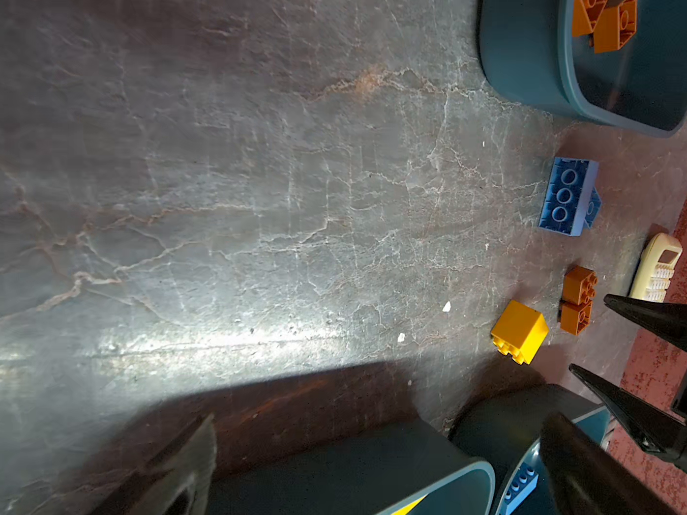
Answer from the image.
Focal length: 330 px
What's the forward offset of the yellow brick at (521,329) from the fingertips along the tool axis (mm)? 175
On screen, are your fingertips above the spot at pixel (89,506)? yes
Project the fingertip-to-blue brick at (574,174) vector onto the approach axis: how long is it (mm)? 233
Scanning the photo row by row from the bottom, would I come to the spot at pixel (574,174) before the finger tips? no
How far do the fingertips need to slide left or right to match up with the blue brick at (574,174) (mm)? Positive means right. 182
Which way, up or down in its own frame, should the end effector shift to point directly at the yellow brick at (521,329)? down
